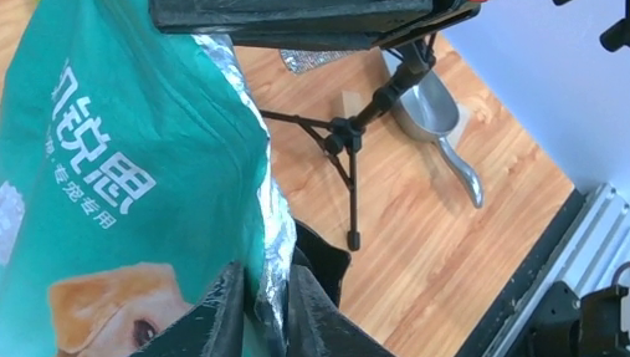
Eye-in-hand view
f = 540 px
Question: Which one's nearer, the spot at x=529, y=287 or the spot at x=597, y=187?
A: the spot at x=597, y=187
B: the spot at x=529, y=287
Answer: B: the spot at x=529, y=287

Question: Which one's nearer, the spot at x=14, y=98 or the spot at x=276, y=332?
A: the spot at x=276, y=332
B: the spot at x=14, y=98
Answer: A: the spot at x=276, y=332

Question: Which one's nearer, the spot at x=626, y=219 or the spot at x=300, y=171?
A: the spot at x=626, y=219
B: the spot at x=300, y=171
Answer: B: the spot at x=300, y=171

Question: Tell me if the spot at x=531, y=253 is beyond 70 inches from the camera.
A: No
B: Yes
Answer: A: No

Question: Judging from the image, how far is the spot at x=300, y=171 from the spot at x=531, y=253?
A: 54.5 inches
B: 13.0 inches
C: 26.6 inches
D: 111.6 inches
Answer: B: 13.0 inches

